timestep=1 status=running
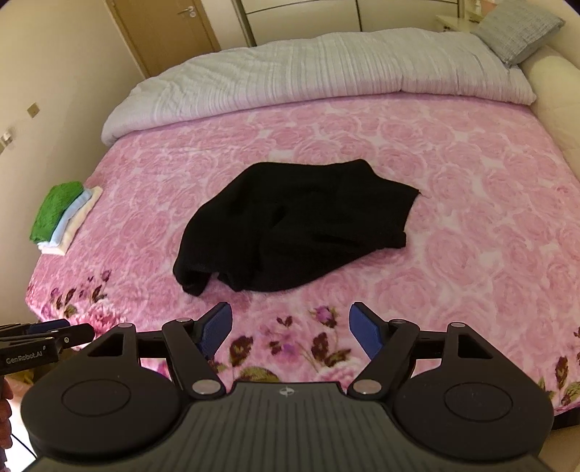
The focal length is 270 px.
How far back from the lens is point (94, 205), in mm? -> 835 millimeters
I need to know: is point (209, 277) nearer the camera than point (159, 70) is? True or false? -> True
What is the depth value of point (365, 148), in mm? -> 643 millimeters
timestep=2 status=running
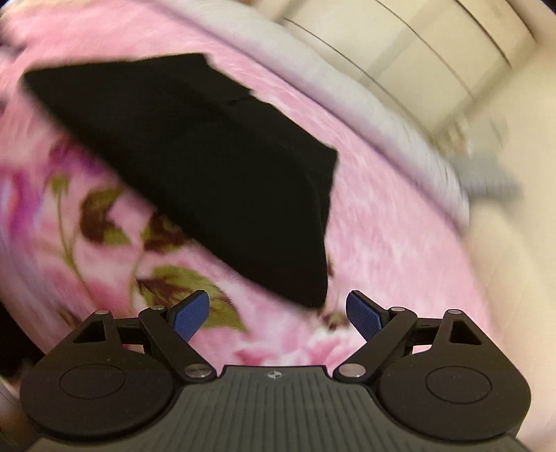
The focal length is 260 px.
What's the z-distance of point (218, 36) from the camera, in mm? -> 724 millimeters
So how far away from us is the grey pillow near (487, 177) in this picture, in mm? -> 926 millimeters
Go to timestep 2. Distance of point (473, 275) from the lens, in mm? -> 788 millimeters
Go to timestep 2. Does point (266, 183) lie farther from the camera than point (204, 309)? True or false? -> True
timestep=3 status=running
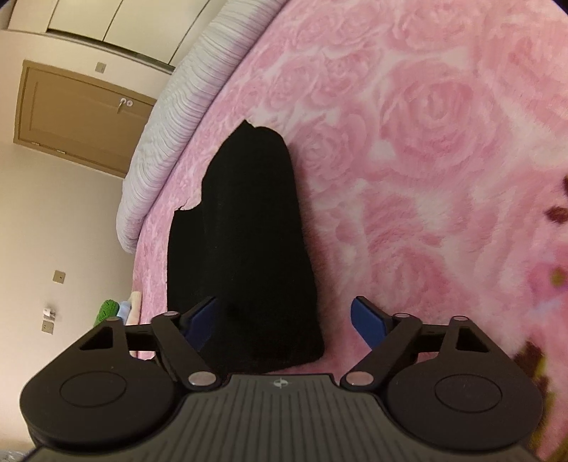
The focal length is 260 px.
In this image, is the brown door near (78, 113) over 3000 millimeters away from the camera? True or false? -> False
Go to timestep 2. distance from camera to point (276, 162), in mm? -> 320 millimeters
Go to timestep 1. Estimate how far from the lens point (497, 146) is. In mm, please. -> 540 millimeters
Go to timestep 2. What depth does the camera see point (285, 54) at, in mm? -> 763 millimeters
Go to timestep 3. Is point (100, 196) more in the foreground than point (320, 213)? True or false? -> False
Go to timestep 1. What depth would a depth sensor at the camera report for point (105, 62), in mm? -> 1508 millimeters
